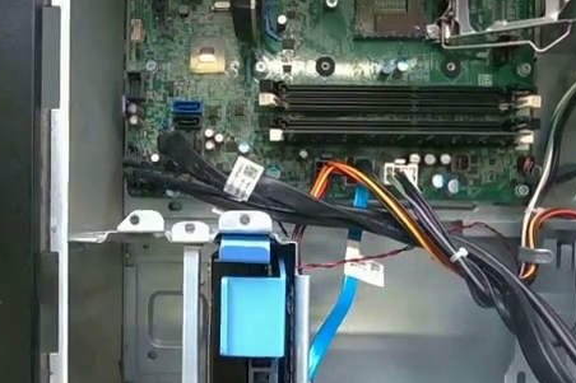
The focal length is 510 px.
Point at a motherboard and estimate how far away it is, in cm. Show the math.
Pixel: (286, 47)
Opposite edges: (126, 61), (534, 61)
Apparent size = 534 - 126 = 408 px
Actual size ≈ 24.3 cm
Depth = focal length × actual size / apparent size = 510 × 24.3 / 408 = 30.4 cm
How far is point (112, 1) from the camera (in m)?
0.276
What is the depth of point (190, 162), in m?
0.249
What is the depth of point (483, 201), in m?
0.306
